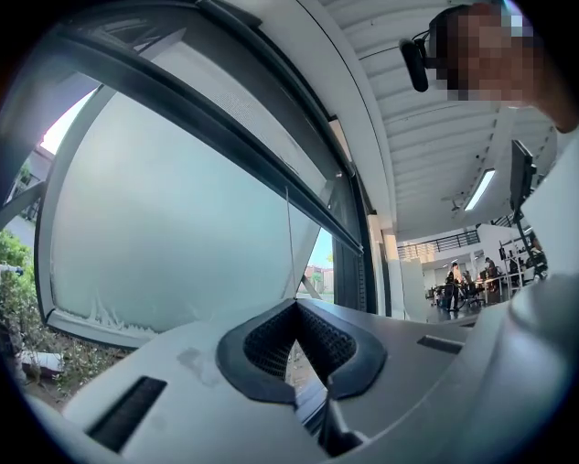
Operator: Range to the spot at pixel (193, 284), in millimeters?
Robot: 296
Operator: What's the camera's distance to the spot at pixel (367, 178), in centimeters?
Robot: 151.5
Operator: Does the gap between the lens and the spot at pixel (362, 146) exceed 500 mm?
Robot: yes
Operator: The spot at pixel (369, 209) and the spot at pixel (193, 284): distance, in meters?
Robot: 2.373
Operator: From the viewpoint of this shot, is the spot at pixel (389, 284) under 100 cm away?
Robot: no
